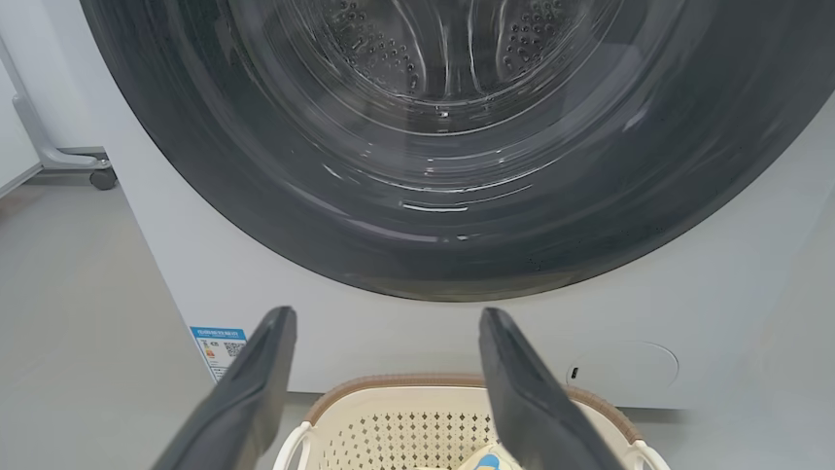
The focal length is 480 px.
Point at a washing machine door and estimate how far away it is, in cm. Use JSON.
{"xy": [446, 107], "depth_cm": 38.1}
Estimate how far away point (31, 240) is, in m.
0.997
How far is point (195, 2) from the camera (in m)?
0.319
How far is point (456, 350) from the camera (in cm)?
49.7
